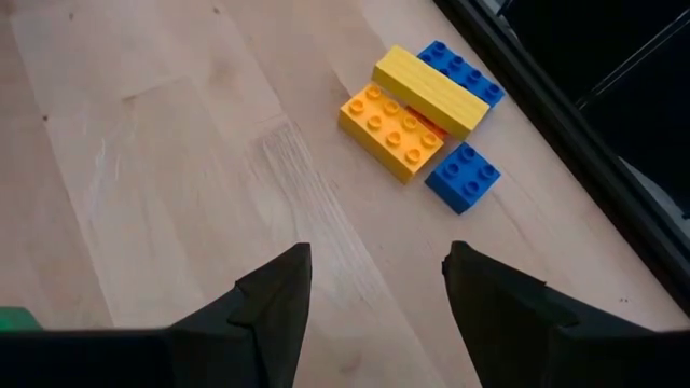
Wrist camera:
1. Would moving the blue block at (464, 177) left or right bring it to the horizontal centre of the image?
left
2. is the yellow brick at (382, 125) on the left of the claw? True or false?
false
